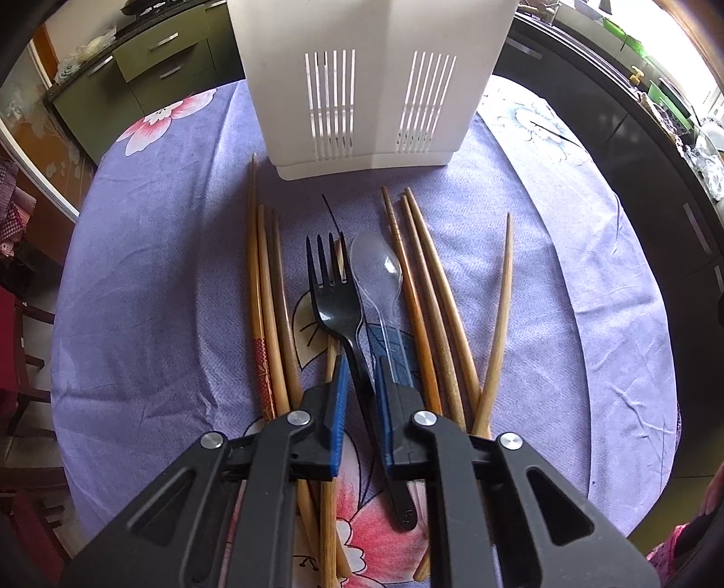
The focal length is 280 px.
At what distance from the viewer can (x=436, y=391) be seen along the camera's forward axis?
0.455 feet

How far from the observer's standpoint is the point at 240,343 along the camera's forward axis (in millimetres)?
145

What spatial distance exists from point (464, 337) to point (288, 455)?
114 millimetres

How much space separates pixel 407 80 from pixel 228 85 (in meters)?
0.263

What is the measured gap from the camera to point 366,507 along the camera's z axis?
11.7 cm

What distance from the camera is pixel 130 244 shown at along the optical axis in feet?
0.534

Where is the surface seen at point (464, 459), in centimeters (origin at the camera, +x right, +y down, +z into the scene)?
(2.7, 4.4, 6.1)

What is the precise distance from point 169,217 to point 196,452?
184 millimetres

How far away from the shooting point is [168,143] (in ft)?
0.667

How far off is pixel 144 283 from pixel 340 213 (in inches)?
5.79

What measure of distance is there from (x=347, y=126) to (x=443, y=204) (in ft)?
0.278

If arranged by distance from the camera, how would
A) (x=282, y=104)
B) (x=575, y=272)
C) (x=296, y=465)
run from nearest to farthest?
(x=296, y=465) → (x=282, y=104) → (x=575, y=272)

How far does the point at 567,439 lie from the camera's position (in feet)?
0.425

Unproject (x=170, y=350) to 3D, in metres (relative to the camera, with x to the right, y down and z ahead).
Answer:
(-0.116, 0.034, 0.139)

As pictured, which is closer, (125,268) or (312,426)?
(312,426)

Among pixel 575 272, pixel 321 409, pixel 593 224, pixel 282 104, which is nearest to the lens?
pixel 321 409

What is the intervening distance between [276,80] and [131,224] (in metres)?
0.170

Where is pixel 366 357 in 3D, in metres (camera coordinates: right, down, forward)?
(0.002, 0.033, 0.145)

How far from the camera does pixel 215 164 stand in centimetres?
18.9

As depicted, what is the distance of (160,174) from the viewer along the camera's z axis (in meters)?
0.187

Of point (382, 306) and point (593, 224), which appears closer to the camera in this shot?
point (382, 306)

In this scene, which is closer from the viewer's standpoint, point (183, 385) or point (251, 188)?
point (183, 385)

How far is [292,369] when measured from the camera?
5.51 inches
